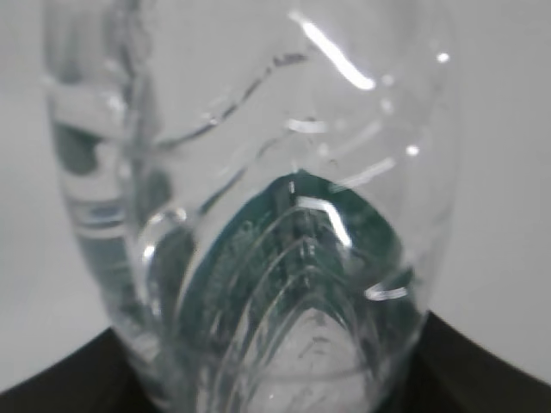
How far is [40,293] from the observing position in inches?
10.48

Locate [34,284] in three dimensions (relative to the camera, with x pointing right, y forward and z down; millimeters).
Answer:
(-148, 260, 57)

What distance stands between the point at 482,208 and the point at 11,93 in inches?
11.68

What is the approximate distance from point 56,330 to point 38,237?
6.8 cm

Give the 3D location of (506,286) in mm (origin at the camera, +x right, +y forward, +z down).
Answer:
(154, 286, 64)

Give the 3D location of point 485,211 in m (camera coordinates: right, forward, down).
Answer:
(0.142, 0.289, 0.014)

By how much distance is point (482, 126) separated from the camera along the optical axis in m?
0.288

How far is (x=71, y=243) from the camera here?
0.284 m

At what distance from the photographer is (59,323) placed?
28.5 cm

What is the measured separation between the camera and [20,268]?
0.249 meters

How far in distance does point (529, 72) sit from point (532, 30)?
0.094ft

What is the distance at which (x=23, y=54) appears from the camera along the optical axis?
23.6 cm

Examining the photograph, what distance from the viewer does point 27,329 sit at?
0.846 ft

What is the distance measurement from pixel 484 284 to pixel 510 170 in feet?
0.258

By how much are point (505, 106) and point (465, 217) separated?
0.261 ft

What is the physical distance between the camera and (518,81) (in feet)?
0.936

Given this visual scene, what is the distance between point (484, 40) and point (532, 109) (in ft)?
0.186

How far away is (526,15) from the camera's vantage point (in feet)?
0.926
